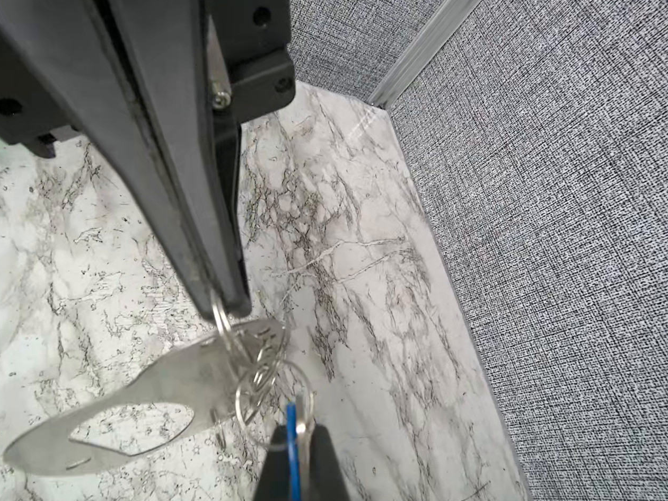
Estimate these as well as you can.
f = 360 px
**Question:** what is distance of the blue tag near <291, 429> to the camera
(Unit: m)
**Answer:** 0.09 m

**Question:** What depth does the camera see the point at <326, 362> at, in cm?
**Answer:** 48 cm

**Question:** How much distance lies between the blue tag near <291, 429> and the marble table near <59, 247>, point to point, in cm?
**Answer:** 39 cm

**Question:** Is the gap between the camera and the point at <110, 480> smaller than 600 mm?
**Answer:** Yes

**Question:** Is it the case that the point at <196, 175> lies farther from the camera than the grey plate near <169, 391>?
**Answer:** No

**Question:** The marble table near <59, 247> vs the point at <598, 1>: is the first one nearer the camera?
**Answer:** Yes

